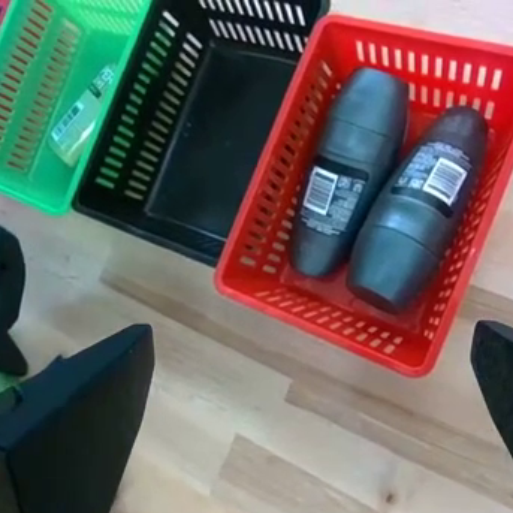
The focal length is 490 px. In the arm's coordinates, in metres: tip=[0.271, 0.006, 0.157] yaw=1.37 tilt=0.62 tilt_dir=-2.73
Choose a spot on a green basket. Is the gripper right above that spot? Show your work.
Green basket: at (27, 103)
Spot straight below the gripper: (411, 341)
Offset right in the picture: about -0.267 m
Offset up in the picture: about 0.169 m
Picture right, in the arm's axes = (cos(yaw), sin(yaw)) = (cos(1.37), sin(1.37)) = (0.199, 0.980)
Picture up, in the arm's axes = (-sin(yaw), cos(yaw)) = (-0.980, 0.199)
Move = offset right * picture right + offset up * picture up = -0.267 * (0.199, 0.980) + 0.169 * (-0.980, 0.199) = (-0.219, -0.228) m
Goal = tip + move = (0.271, 0.006) + (-0.219, -0.228) = (0.052, -0.222) m
Distance to move = sqrt((-0.219)^2 + (-0.228)^2) = 0.316 m
Lined up (within 0.02 m)? 0.316 >= 0.02, so no
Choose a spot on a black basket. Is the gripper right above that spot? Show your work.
Black basket: at (201, 135)
Spot straight below the gripper: (411, 341)
Offset right in the picture: about -0.136 m
Offset up in the picture: about 0.136 m
Picture right, in the arm's axes = (cos(yaw), sin(yaw)) = (cos(1.37), sin(1.37)) = (0.199, 0.980)
Picture up, in the arm's axes = (-sin(yaw), cos(yaw)) = (-0.980, 0.199)
Move = offset right * picture right + offset up * picture up = -0.136 * (0.199, 0.980) + 0.136 * (-0.980, 0.199) = (-0.160, -0.106) m
Goal = tip + move = (0.271, 0.006) + (-0.160, -0.106) = (0.111, -0.100) m
Distance to move = sqrt((-0.160)^2 + (-0.106)^2) = 0.192 m
Lined up (within 0.02 m)? 0.192 >= 0.02, so no
